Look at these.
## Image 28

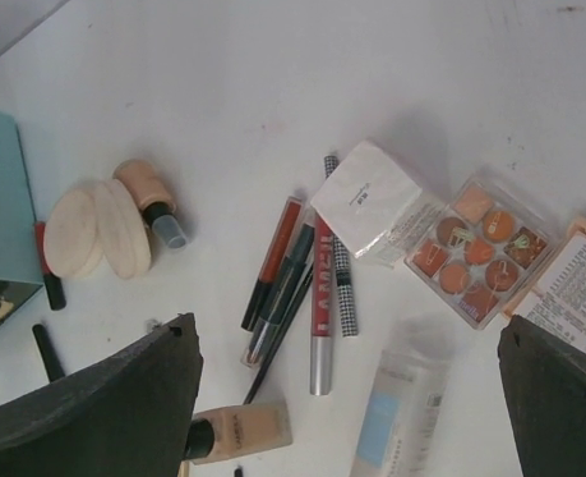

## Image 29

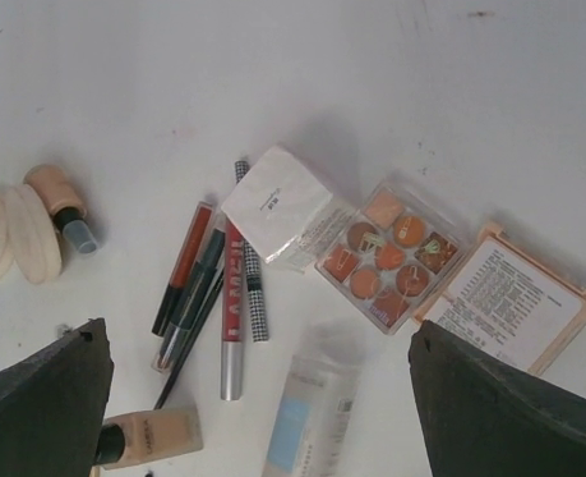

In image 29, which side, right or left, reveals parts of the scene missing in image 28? right
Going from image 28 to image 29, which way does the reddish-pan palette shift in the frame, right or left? left
